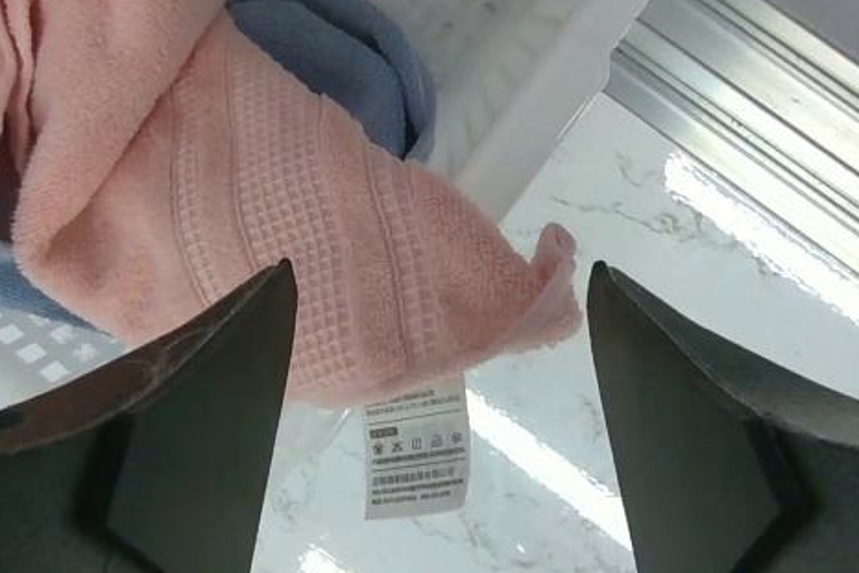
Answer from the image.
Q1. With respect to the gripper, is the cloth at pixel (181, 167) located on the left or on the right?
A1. Left

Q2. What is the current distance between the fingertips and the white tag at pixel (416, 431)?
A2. 4.6 centimetres

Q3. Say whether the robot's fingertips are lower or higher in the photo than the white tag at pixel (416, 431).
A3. Higher

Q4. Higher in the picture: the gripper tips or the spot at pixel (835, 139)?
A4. The spot at pixel (835, 139)

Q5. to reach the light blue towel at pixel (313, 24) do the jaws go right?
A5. No

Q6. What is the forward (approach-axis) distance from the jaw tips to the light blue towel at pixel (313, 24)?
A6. 13.5 centimetres

